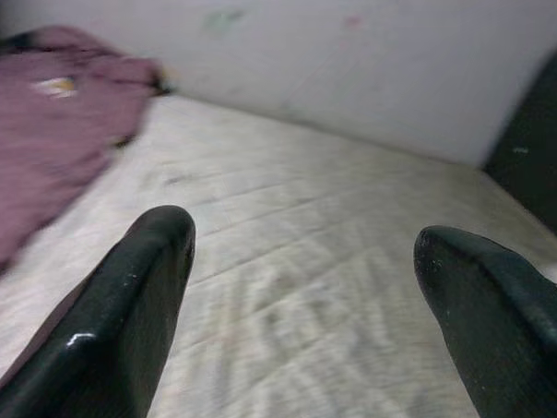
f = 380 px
Q: So how far away from us is pixel (x=377, y=280) in this picture? Answer in inches. Round it.
A: 29 inches
Q: Tell me the distance from the viewpoint to pixel (x=254, y=352). Answer in inches. Round it.
A: 20 inches
Q: Compute the depth of pixel (x=91, y=227) in camera coordinates. Answer in inches. Round it.
A: 25 inches
